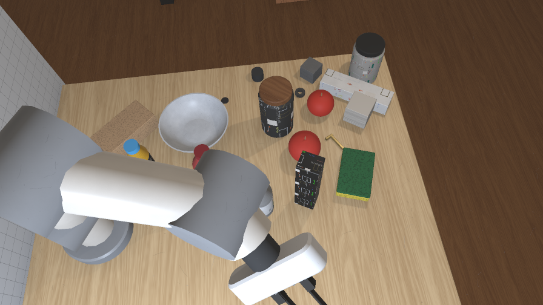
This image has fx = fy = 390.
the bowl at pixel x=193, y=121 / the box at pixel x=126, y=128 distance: 15.6 centimetres
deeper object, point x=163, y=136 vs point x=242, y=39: point x=242, y=39
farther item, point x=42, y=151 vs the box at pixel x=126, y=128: the box at pixel x=126, y=128
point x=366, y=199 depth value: 83.7 centimetres
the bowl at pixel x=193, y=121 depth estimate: 95.7 centimetres
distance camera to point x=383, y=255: 79.4 centimetres
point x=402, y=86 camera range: 186.2 centimetres
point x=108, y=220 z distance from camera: 78.8 centimetres
